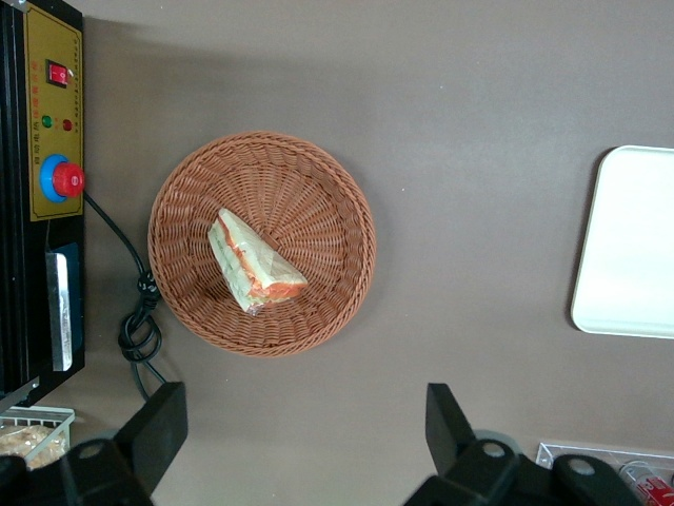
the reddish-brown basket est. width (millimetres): 291
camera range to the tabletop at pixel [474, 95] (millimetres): 539
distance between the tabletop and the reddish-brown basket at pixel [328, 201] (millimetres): 240
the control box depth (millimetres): 468
